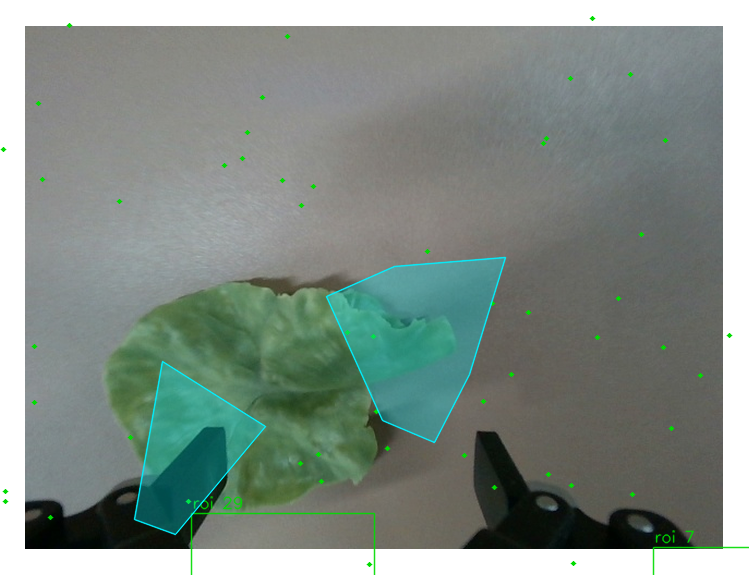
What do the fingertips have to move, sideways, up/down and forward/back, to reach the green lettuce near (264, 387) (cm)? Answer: 3.8 to the left; 2.1 up; 1.7 forward
